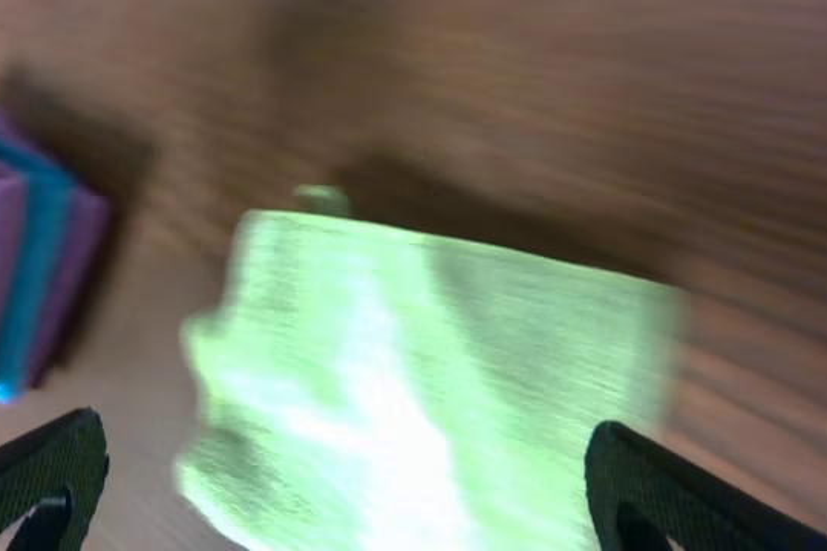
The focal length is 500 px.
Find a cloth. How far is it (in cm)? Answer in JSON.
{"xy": [417, 360], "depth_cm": 16.6}
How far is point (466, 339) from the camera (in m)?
0.164
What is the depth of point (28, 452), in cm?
7.4
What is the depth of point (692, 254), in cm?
16.7
